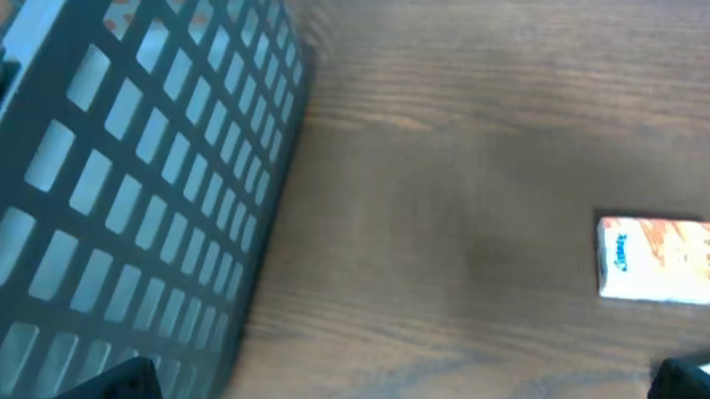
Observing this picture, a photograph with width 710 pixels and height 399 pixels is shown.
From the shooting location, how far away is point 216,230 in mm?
328

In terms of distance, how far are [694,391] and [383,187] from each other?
0.352 metres

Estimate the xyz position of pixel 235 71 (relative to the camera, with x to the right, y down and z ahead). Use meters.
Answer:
(-0.072, -0.078, 0.323)

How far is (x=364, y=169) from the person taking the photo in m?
0.437

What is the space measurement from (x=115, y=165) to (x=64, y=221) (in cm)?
3.4

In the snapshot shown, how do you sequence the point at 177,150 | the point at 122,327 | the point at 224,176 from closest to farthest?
the point at 122,327 → the point at 177,150 → the point at 224,176

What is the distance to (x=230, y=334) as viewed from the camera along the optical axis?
0.377m

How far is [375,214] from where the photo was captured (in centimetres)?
41.7

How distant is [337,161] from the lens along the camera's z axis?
447mm

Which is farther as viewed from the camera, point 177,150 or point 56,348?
point 177,150

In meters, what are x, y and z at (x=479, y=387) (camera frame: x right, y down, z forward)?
(0.085, 0.128, 0.345)

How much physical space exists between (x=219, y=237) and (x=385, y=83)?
0.217 metres

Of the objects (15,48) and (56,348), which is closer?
(15,48)

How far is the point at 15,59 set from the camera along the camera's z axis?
0.171m

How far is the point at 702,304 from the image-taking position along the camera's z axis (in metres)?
0.327

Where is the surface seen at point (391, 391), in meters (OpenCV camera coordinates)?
(0.026, 0.134, 0.359)

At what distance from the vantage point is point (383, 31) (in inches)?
19.51

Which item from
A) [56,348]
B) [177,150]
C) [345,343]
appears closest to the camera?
[56,348]

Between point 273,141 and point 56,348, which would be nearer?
point 56,348

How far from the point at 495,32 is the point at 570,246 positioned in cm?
21.2

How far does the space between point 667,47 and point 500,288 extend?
0.255 meters

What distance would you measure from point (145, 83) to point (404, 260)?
0.224 metres

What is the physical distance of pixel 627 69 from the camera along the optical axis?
0.415 m
